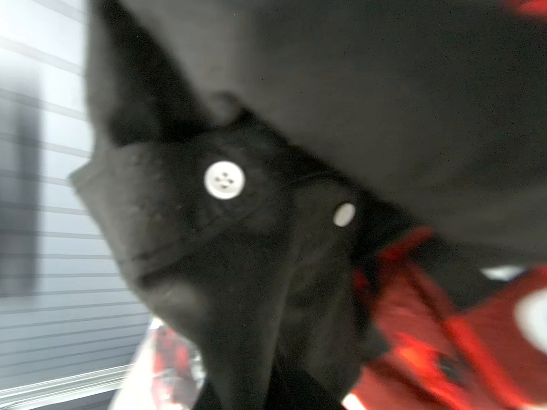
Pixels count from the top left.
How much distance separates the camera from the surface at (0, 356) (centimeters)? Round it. Somewhere near 48 cm.
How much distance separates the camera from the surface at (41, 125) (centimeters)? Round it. Somewhere near 28 cm.
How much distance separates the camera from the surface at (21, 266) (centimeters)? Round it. Somewhere near 38 cm.
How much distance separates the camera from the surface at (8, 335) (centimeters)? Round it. Somewhere near 45 cm.
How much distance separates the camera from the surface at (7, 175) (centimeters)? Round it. Somewhere near 29 cm.
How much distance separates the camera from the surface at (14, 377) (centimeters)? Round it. Somewhere near 54 cm.
